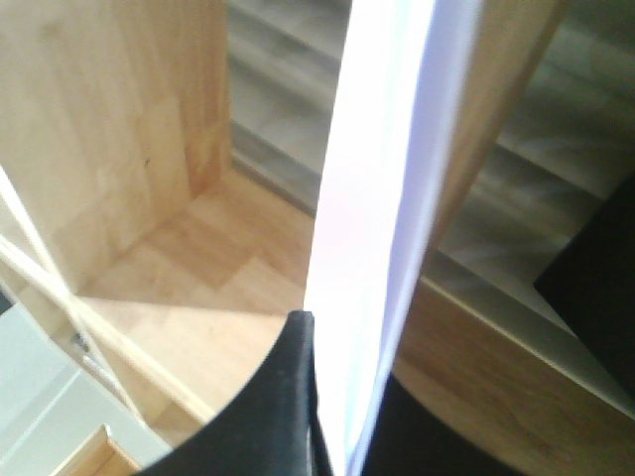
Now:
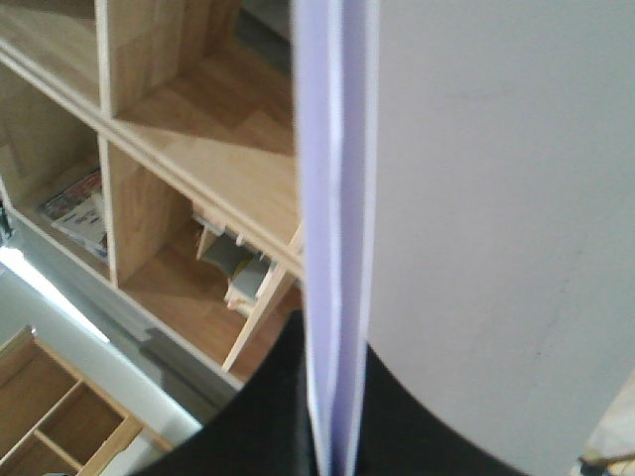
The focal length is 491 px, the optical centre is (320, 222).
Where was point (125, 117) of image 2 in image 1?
[89, 292]
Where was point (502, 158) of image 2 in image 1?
out of view
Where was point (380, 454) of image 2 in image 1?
on the gripper
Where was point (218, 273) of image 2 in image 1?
hidden
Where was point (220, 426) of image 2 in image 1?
on the gripper
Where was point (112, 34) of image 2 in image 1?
[38, 225]
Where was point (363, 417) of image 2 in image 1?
on the gripper
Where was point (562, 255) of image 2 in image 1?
out of view
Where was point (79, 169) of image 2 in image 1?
hidden
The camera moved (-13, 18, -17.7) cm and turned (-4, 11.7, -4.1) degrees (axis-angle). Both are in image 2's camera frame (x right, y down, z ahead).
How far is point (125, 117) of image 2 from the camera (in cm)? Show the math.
In image 1: (89, 292)
Lens distortion: small
Corrected for the turn = (89, 292) rotated by (4, -11.7, 4.1) degrees = (-50, 242)
Disparity in x = -50 − 125 = -175 px
Pixels from centre = -50 − 320 = -370 px
Depth = (focal length × move right − pixels from centre × move ahead) ÷ disparity = (491 × (-13) − (-370) × (-17.7)) ÷ (-175) = (-6383 − 6549) ÷ (-175) = -12932 ÷ (-175) = 73.9 cm
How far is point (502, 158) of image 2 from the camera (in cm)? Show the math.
In image 1: out of view, so can't triangulate
Depth by eye ≈ 30.4 cm
